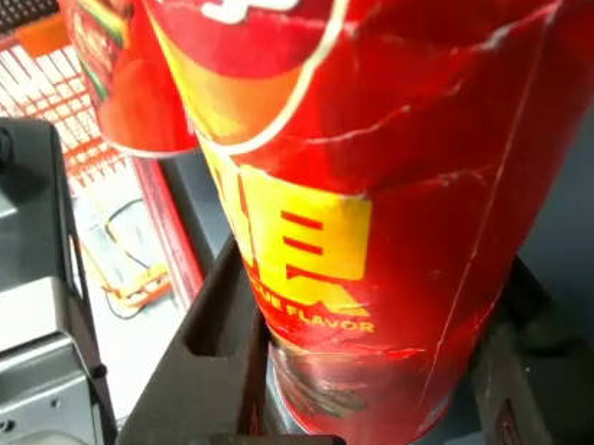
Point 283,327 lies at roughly 3 inches from the camera.
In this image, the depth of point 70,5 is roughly 7 inches.
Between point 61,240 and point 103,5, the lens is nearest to point 103,5.
